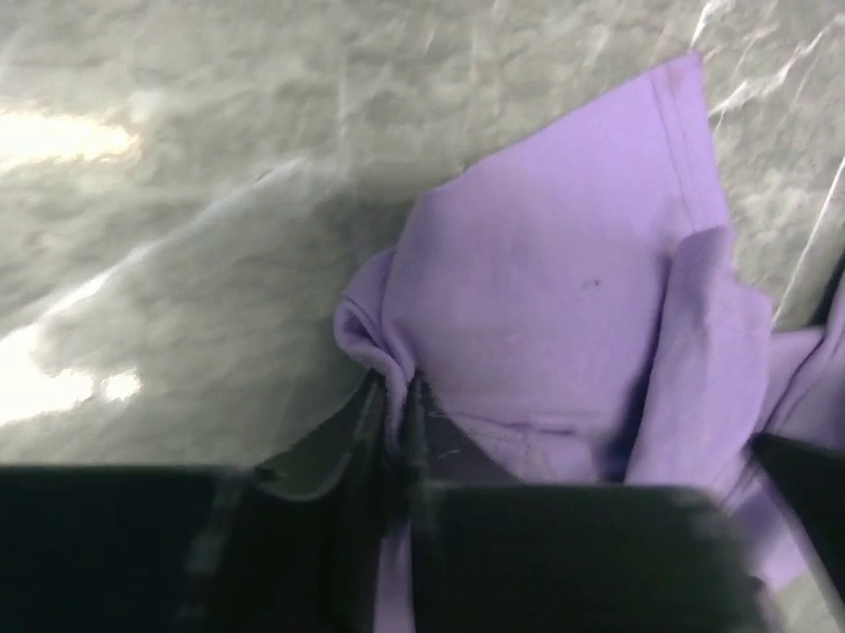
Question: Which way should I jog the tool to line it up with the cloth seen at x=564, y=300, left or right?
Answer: Right.

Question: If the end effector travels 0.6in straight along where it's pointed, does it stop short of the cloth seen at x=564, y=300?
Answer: Yes.

